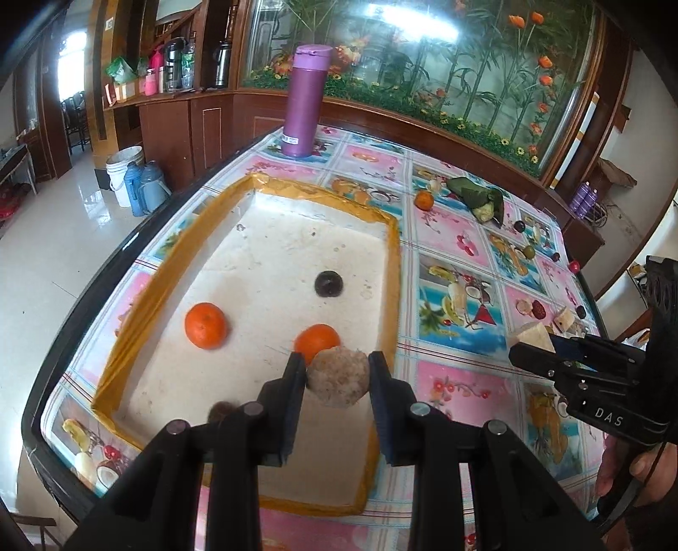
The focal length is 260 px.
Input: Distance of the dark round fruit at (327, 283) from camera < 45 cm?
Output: Yes.
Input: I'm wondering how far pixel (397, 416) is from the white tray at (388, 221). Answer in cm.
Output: Approximately 24.8 cm.
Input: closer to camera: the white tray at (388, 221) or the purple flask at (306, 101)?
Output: The white tray.
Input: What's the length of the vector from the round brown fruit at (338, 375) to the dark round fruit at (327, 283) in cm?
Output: Around 13.2 cm, point to point.
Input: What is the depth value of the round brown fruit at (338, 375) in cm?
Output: The depth is 10.9 cm.
